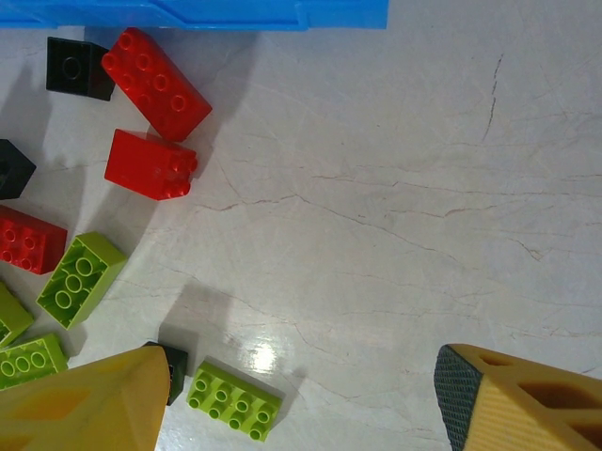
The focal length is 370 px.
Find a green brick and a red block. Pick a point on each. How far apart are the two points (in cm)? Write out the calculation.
Green brick: at (92, 262), depth ≈ 24.8 cm
Red block: at (136, 63), depth ≈ 21.5 cm
Gap in the image plane ≈ 12.8 cm
Depth gap = 24.8 - 21.5 = 3.3 cm
Straight-line distance = √(gap in the image plane² + depth gap²) = √(12.8² + 3.3²) = 13.2 cm
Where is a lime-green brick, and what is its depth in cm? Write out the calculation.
Pixel: (230, 399)
Opposite edges: (193, 382), (273, 422)
Span in pixels = √((273 - 193)² + (422 - 382)²) = 89 px
Actual span ≈ 6.2 cm
Distance from the camera = focal length · actual span / span in pixels = 370 · 6.2 / 89 = 25.8 cm
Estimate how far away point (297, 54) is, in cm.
21.9
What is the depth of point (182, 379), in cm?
26.7
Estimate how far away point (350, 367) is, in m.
0.246
